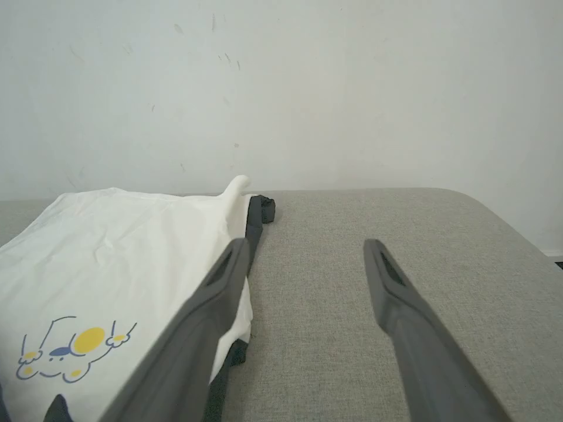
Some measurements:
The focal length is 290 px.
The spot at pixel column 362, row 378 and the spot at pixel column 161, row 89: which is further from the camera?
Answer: the spot at pixel column 161, row 89
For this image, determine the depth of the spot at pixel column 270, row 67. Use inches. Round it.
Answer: 21 inches
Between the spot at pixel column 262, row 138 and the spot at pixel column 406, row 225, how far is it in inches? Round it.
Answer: 14 inches
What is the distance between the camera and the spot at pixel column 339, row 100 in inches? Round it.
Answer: 22 inches
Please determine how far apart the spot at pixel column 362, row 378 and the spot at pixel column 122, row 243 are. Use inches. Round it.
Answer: 12 inches
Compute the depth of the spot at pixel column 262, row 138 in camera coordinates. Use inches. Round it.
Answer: 24 inches
